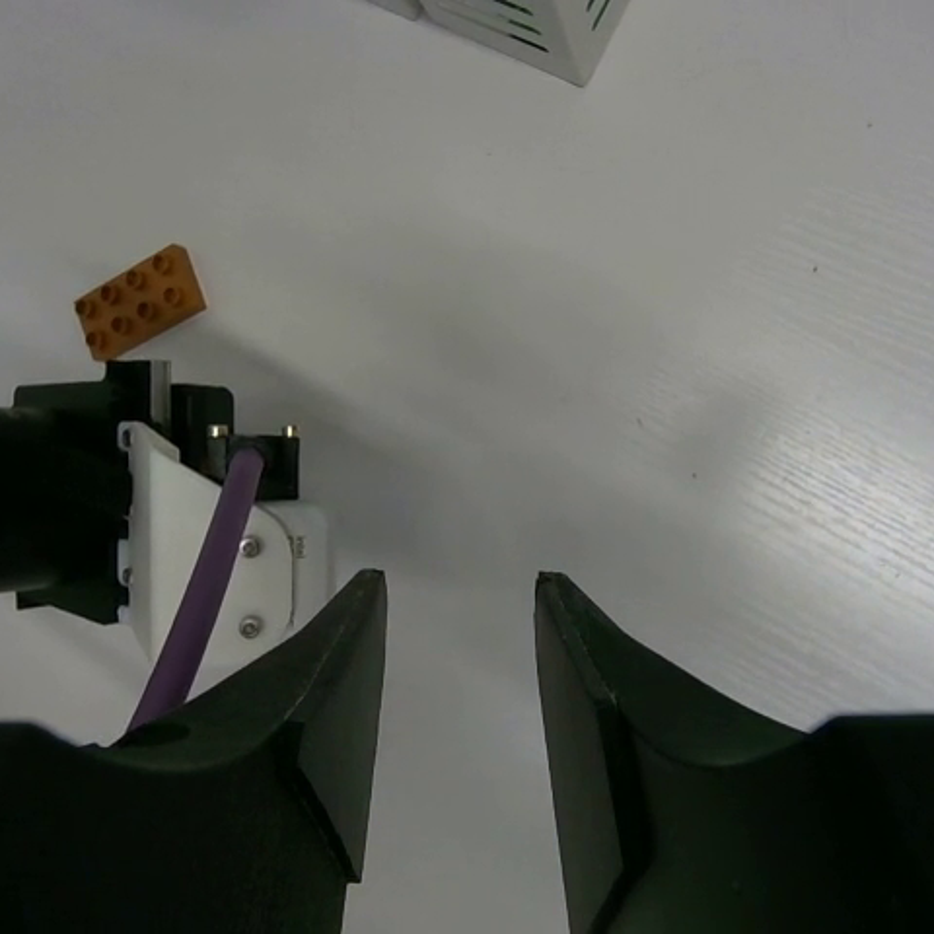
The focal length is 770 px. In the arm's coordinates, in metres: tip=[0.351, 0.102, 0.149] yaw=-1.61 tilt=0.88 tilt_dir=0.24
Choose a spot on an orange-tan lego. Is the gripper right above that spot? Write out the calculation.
Orange-tan lego: at (154, 296)
Going straight down, the gripper lands at: (593, 521)
Gap right in the picture ≈ -0.200 m
Gap up in the picture ≈ 0.102 m
Picture right, in the arm's axes = (cos(yaw), sin(yaw)) = (cos(-1.61), sin(-1.61)) = (-0.039, -0.999)
Picture up, in the arm's axes = (-sin(yaw), cos(yaw)) = (0.999, -0.039)
Move = gap right × picture right + gap up × picture up = -0.200 × (-0.039, -0.999) + 0.102 × (0.999, -0.039) = (0.110, 0.196) m
Target = tip + move = (0.351, 0.102) + (0.110, 0.196) = (0.461, 0.298) m
Length of the move = √(0.110² + 0.196²) = 0.225 m
Lined up (within 0.02 m)? 0.225 ≥ 0.02, so no
